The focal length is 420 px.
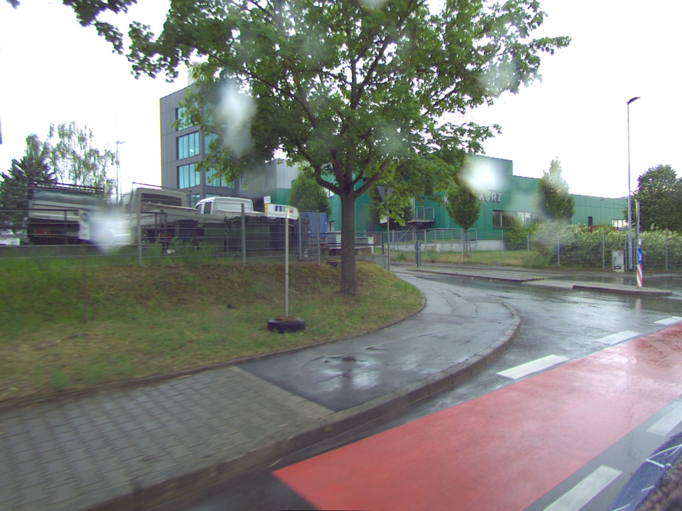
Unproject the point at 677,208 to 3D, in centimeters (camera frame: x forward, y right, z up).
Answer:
(3325, 2541, 347)

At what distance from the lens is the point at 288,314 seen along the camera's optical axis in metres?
6.80

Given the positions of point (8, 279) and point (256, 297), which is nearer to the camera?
point (8, 279)

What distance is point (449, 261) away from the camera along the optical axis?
95.6 feet

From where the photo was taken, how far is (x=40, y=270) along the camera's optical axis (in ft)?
23.7

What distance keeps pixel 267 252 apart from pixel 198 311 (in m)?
4.75

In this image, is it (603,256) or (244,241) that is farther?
(603,256)

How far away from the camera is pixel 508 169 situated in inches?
1744

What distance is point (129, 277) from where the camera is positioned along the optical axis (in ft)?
25.9

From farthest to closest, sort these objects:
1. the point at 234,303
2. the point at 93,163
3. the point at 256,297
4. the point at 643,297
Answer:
the point at 93,163 > the point at 643,297 > the point at 256,297 > the point at 234,303

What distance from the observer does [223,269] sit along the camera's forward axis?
31.7 ft

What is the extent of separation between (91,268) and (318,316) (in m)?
4.48

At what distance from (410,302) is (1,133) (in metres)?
14.5

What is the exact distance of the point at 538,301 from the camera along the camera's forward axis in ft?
38.4

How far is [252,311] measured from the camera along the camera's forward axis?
8079 millimetres

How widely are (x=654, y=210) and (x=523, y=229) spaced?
8.93 meters

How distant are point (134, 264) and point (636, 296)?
15.5 metres

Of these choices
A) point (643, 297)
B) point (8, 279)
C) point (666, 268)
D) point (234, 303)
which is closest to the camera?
point (8, 279)

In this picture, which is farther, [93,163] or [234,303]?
[93,163]

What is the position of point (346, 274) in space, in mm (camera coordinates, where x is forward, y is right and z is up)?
(10289, 119, -448)

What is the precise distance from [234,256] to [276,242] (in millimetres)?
1483

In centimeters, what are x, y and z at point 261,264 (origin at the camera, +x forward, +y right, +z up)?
(1064, -201, -21)

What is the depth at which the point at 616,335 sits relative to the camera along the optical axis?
768cm
